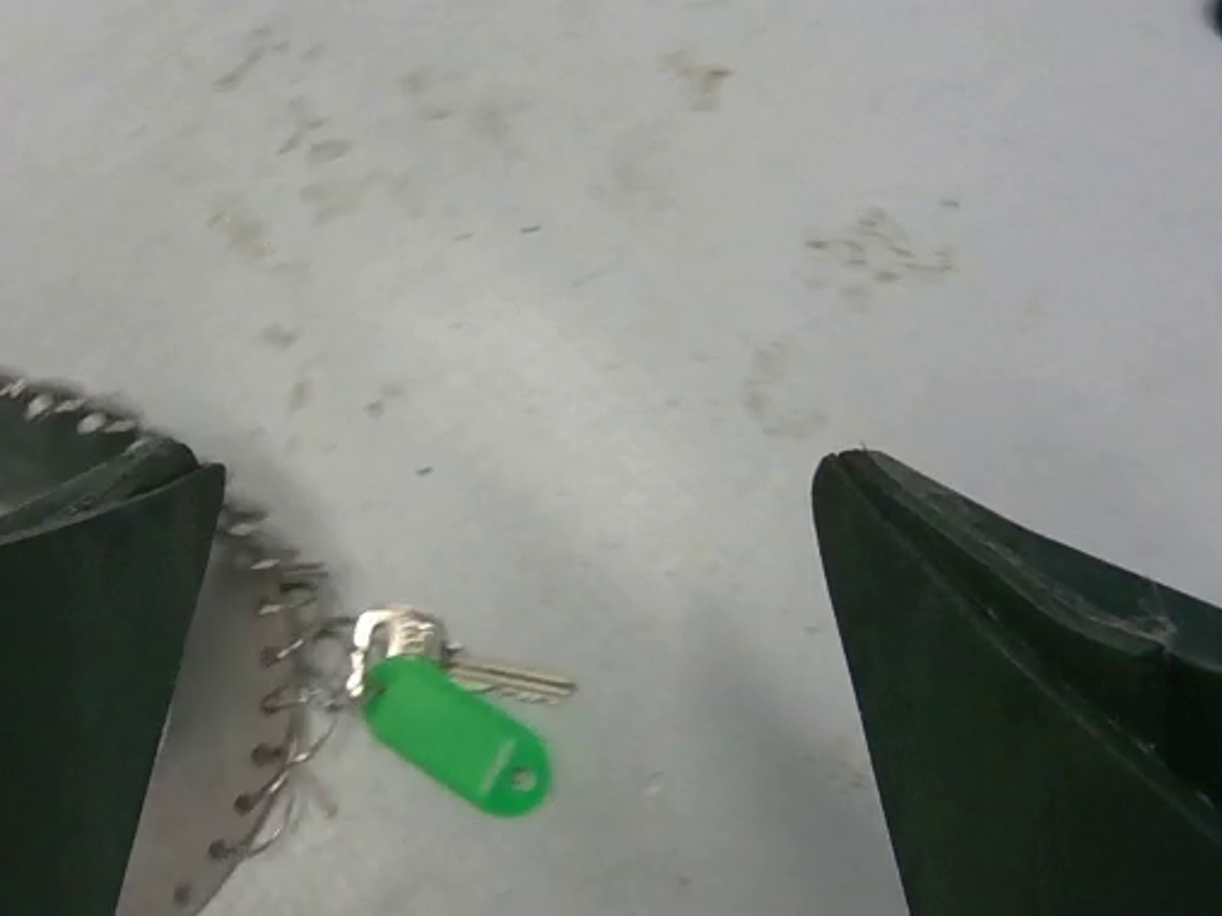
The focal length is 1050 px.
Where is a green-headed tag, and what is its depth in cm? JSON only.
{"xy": [437, 721], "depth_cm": 24.0}
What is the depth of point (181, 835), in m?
0.240
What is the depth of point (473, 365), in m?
0.272
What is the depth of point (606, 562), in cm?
25.5
